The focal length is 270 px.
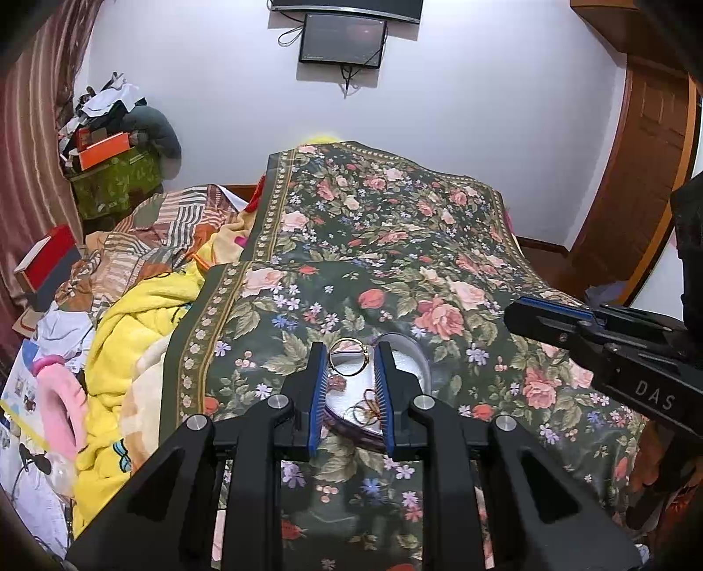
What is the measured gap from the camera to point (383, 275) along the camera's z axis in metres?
0.336

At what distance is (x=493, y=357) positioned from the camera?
0.844 feet

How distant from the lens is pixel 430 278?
13.04 inches

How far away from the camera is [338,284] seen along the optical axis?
31.1 cm

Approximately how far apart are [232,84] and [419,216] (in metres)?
1.245

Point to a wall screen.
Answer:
(343,39)

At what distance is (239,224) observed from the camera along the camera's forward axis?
0.587m

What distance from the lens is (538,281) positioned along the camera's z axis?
0.577m

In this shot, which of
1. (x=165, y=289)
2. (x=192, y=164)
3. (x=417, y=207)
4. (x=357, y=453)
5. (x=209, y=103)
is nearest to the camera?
(x=357, y=453)

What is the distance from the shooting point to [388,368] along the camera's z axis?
0.098 m

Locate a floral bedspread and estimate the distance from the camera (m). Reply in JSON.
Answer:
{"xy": [395, 229], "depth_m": 0.551}

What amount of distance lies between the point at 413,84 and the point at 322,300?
1.387 m

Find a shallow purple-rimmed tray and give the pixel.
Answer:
(419,351)

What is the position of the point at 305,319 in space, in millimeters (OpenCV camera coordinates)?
(-49, 38, 278)

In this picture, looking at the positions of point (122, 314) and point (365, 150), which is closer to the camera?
point (122, 314)

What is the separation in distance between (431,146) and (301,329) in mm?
1463

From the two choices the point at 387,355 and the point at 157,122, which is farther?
the point at 157,122

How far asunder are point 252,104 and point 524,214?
6.377ft

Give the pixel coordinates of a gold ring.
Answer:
[349, 357]

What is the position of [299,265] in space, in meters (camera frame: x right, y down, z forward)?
(-0.064, -0.021, 0.327)

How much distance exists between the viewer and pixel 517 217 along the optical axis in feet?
5.552
